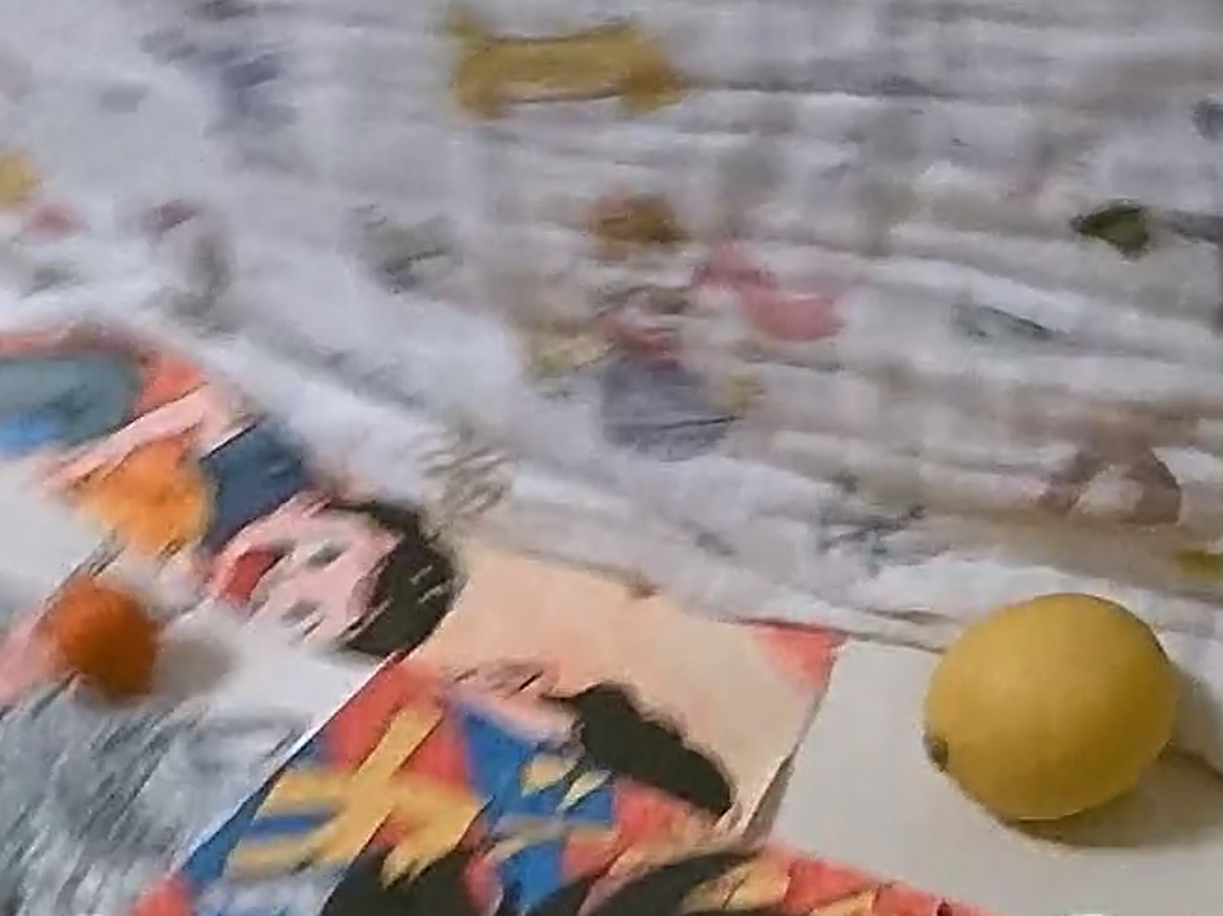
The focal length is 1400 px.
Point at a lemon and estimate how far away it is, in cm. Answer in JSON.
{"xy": [1053, 703], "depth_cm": 31.1}
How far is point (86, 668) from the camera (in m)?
0.377
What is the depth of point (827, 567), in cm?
38.9
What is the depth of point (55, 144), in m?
0.487
